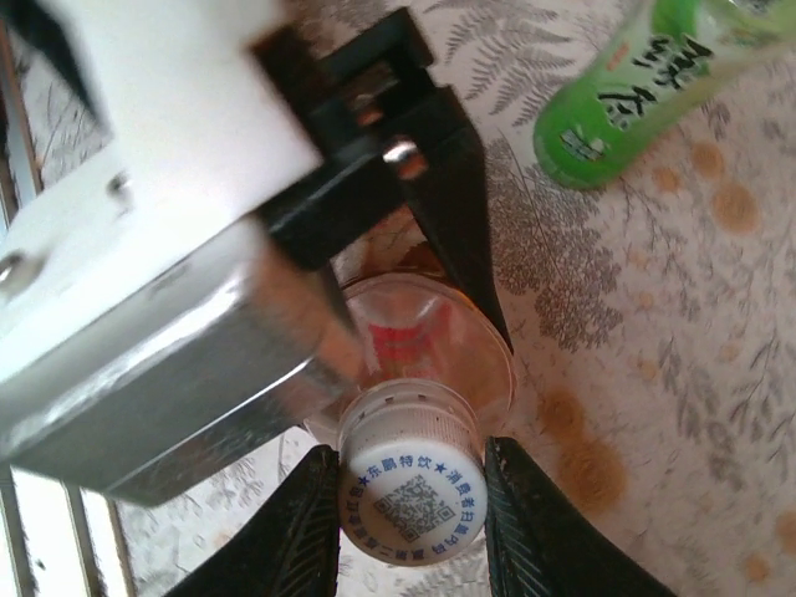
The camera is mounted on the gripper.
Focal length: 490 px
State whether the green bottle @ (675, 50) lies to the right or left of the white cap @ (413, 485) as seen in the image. Right.
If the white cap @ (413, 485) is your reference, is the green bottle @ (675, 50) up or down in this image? Up.
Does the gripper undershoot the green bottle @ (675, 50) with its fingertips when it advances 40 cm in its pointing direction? Nope.
